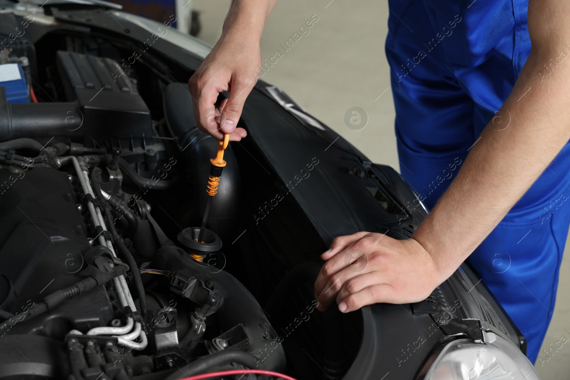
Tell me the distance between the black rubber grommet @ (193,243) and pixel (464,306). roughly 0.365 meters
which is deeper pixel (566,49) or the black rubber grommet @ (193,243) the black rubber grommet @ (193,243)
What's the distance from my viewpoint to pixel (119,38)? roughly 1.347 meters
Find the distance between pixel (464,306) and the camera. roughly 0.870 meters
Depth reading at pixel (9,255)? roughly 0.807 meters
